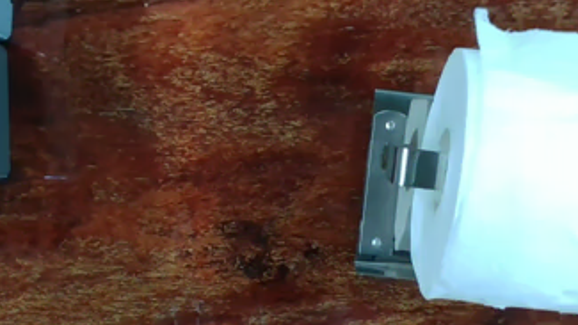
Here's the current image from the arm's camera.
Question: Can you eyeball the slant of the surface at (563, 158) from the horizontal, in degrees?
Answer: 5

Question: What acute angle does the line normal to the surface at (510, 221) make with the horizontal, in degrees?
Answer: 70

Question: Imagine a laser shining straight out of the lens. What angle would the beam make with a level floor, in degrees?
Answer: 88

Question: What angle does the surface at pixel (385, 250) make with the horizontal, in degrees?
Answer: 5

